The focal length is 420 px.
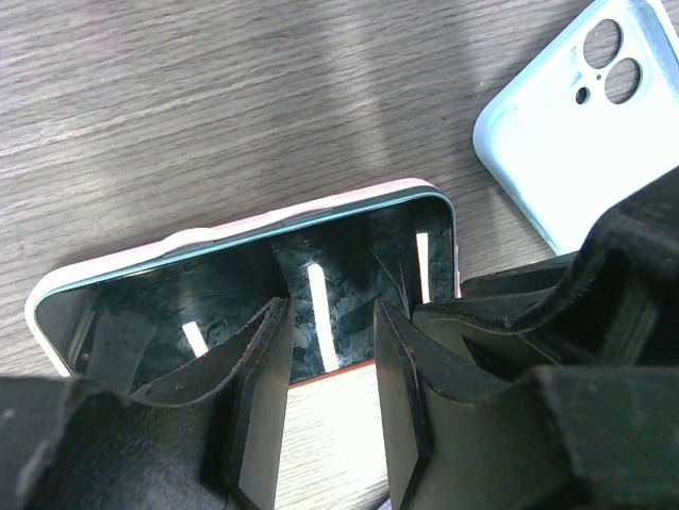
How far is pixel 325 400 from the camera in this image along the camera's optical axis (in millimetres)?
192

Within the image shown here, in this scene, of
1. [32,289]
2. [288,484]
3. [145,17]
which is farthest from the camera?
[288,484]

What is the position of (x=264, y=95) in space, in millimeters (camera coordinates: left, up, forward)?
(25, 53, 137)

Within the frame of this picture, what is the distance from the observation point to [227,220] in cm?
15.1

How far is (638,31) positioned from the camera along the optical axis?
0.15 meters

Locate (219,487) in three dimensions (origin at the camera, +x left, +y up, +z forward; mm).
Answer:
(19, -38, 67)

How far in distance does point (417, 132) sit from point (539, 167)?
5.2 cm

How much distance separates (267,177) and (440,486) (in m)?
0.11

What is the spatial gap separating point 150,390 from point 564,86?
16.5 centimetres

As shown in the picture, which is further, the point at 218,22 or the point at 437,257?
the point at 437,257

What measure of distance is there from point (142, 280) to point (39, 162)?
0.159ft

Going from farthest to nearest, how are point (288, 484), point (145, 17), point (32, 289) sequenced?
point (288, 484)
point (32, 289)
point (145, 17)

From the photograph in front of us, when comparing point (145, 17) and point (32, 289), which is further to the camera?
point (32, 289)

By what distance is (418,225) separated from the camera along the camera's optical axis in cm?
15.0

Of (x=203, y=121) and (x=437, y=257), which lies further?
(x=437, y=257)

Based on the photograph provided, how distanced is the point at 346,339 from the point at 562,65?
0.13m

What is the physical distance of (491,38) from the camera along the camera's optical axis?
0.474 feet

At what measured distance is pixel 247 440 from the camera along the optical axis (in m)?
0.08

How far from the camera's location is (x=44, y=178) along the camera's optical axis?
134mm

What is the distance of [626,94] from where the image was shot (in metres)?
0.16

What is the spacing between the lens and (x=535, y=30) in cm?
14.6

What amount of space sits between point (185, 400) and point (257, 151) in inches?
3.94

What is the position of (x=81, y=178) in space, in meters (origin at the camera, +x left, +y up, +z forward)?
(0.085, 0.025, 0.136)
